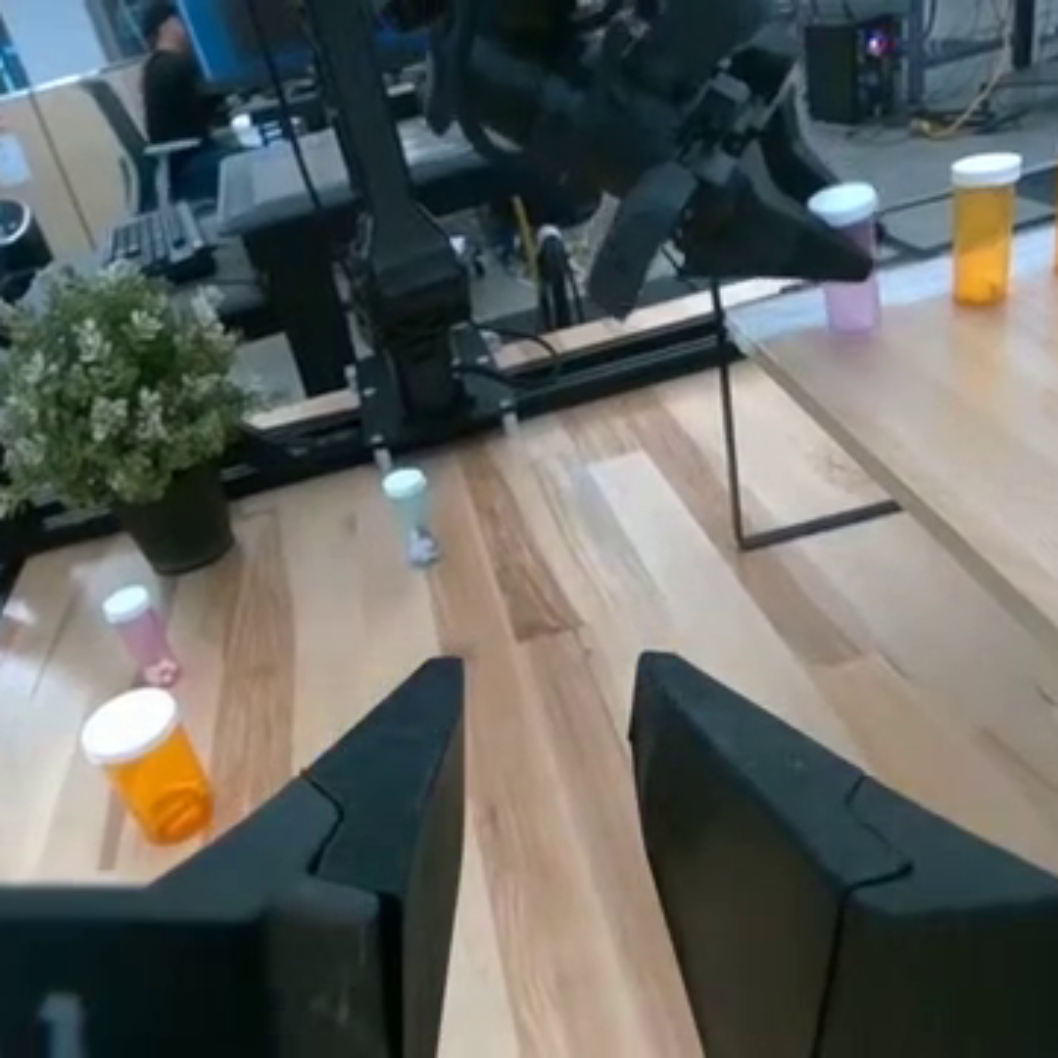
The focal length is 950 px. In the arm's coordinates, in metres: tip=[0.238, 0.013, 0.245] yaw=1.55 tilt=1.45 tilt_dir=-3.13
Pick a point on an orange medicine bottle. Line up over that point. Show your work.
Orange medicine bottle: at (133, 736)
Spot straight below the gripper: below the image
Error right in the image ≈ -0.216 m
Error up in the image ≈ 0.254 m
Image right, in the arm's axes = (cos(yaw), sin(yaw)) = (cos(1.55), sin(1.55)) = (0.021, 1.000)
Image up, in the arm's axes = (-sin(yaw), cos(yaw)) = (-1.000, 0.021)
Move = error right × image right + error up × image up = -0.216 × (0.021, 1.000) + 0.254 × (-1.000, 0.021) = (-0.259, -0.211) m
Goal = tip + move = (0.238, 0.013) + (-0.259, -0.211) = (-0.021, -0.198) m
Distance to move = √((-0.259)² + (-0.211)²) = 0.334 m
Lined up already (within 0.02 m)? 0.334 ≥ 0.02, so no
